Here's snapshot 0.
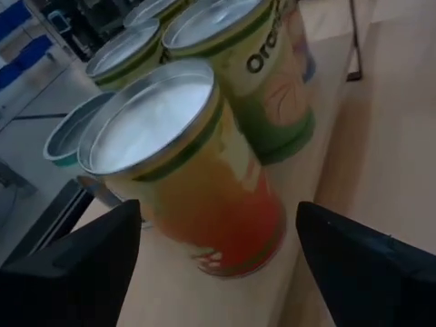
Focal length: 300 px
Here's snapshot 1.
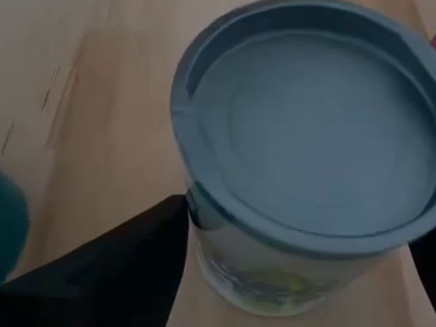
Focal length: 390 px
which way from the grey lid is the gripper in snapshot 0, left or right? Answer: Right
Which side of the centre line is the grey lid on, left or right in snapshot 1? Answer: Right
